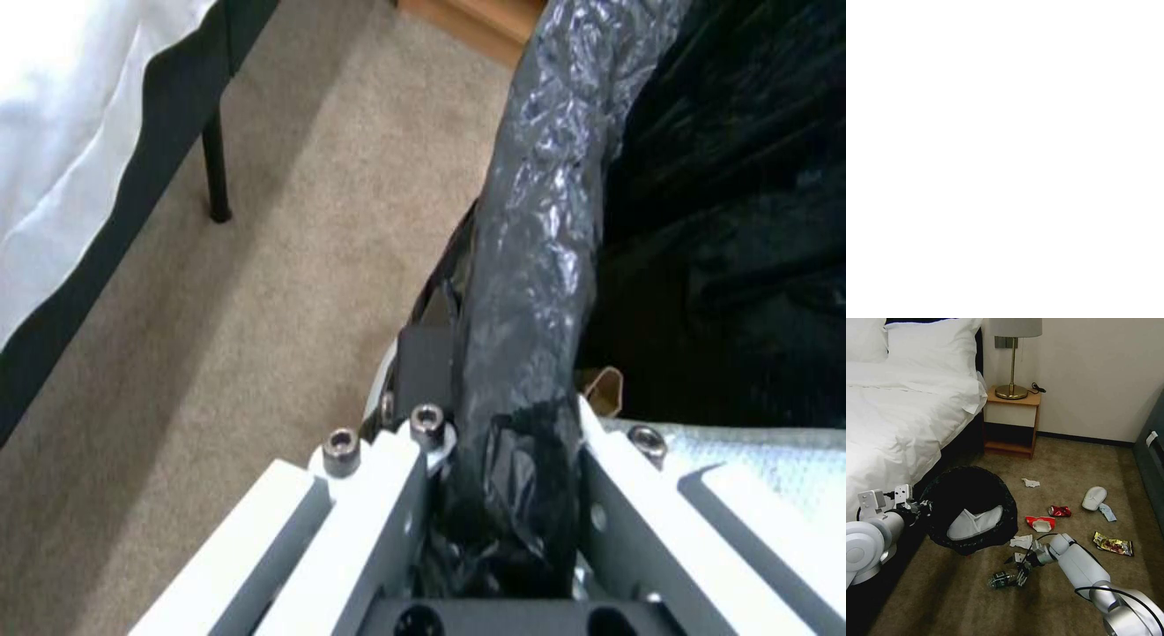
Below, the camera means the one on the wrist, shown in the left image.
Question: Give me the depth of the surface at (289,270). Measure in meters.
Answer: The depth is 0.634 m.

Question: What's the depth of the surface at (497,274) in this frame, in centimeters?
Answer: Estimated at 8.5 cm.

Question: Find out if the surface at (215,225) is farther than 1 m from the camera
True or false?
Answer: false

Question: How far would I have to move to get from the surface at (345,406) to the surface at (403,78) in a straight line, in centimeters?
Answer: About 56.6 cm apart.

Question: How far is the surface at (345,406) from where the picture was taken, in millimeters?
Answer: Roughly 576 mm from the viewpoint.

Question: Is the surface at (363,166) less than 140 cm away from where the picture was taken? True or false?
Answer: true

